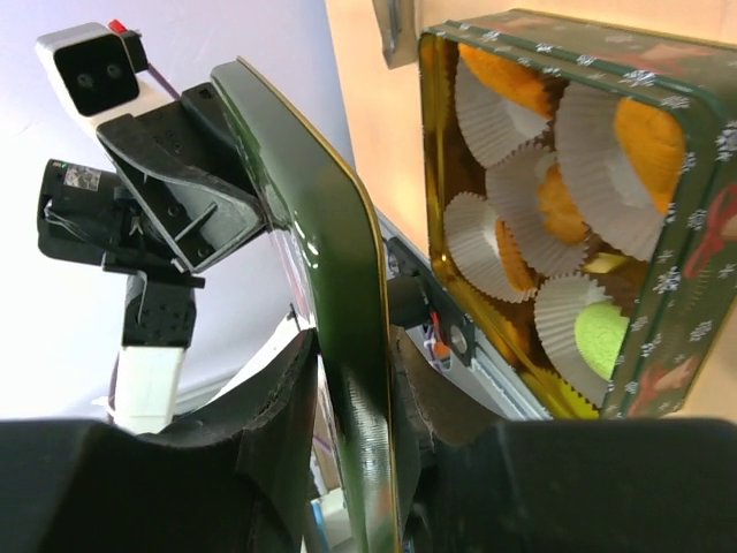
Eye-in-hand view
### Checking: how far is the spot at <443, 244> from my camera right now?
33.1 centimetres

### What's the z-distance of the spot at <464, 340> from the camera?
44.7 centimetres

### Quick one: depth of the spot at <76, 134>?
58.2 centimetres

